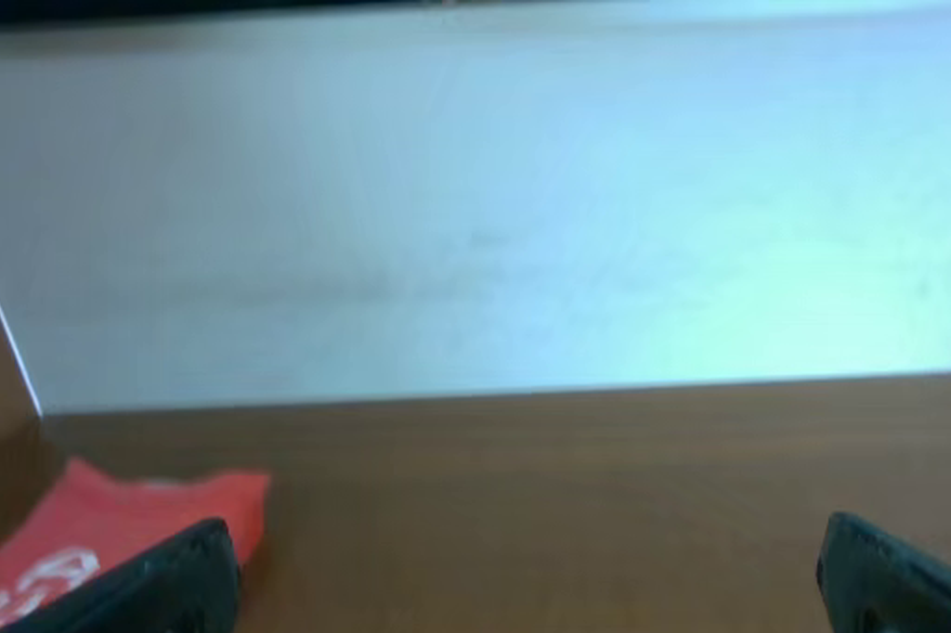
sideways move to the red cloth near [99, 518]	Left by 28.9 centimetres.
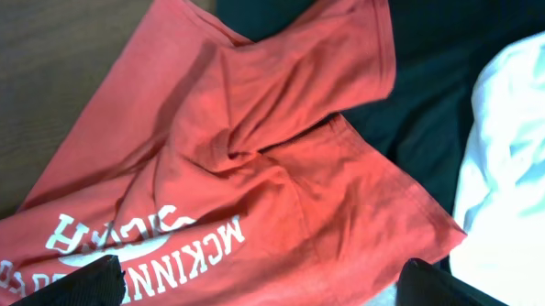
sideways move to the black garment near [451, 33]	Right by 19.0 centimetres.
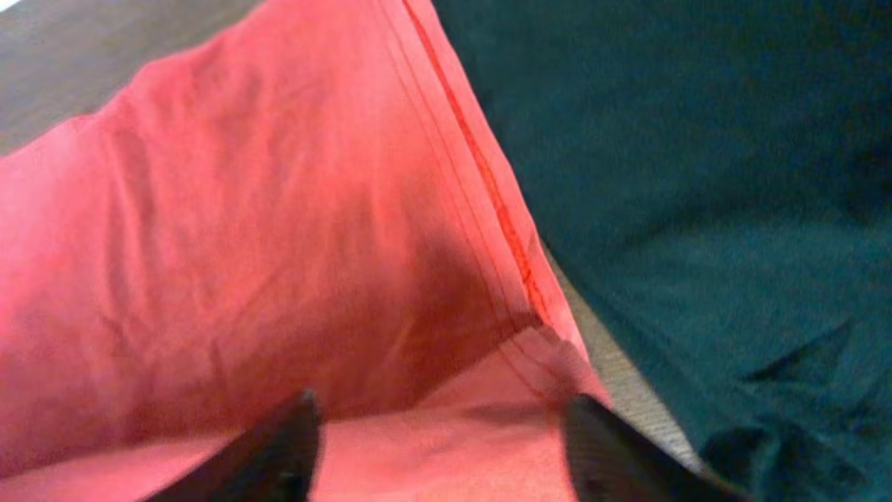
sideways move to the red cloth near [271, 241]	Left by 8.1 centimetres.
